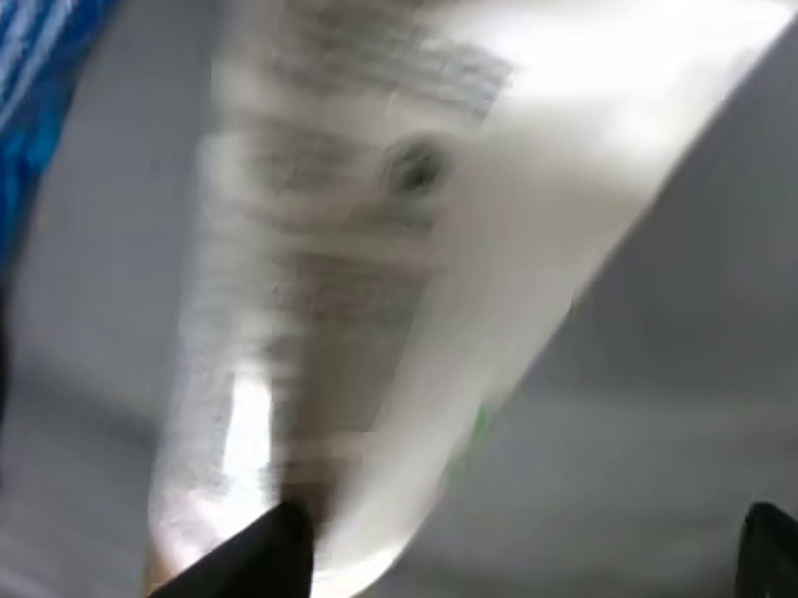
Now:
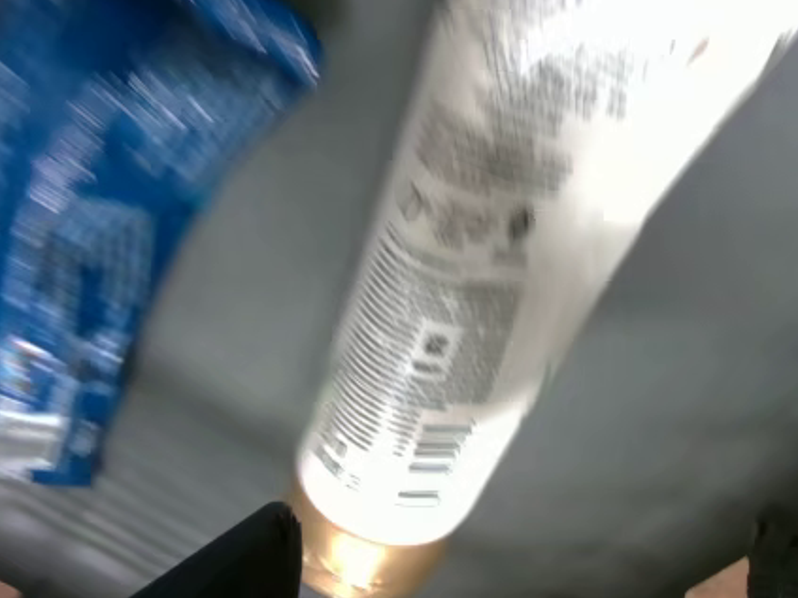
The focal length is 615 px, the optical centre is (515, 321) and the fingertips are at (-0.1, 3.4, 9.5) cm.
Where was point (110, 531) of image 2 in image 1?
[29, 554]
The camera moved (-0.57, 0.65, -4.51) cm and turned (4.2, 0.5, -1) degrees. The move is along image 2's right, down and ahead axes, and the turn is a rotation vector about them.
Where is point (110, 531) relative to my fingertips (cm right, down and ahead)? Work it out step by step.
In image 1: (29, 554)
Lens distortion: small
Without the rotation = (29, 554) rotated by (-4.2, -0.5, 1) degrees = (0, 600)
Shift in x = 0 - 110 = -110 px
Pixels from centre = 0 - 515 = -515 px
Depth = (focal length · move right - pixels from centre · move ahead) / shift = (615 · (-0.57) - (-515) · (-4.51)) / (-110) = (-350.55 - 2322.65) / (-110) = -2673.2 / (-110) = 24.3 cm
Right of the camera ≈ -16.2 cm
Down from the camera ≈ 8.4 cm
Offset = (right, down, depth) - fingertips = (-16.2, 8.4, 24.3) - (-0.1, 3.4, 9.5) = (-16.1, 5.0, 14.8) cm
Between the fingers? no
